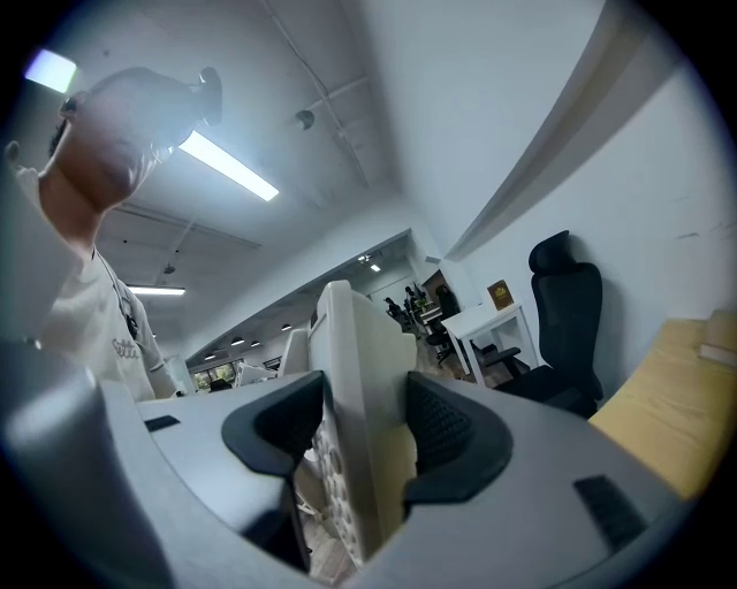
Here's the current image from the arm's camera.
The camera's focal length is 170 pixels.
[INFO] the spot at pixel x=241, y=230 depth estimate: 2.79 metres.
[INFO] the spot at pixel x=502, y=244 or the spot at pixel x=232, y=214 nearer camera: The spot at pixel x=502, y=244.
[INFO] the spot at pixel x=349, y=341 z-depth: 0.08 metres.
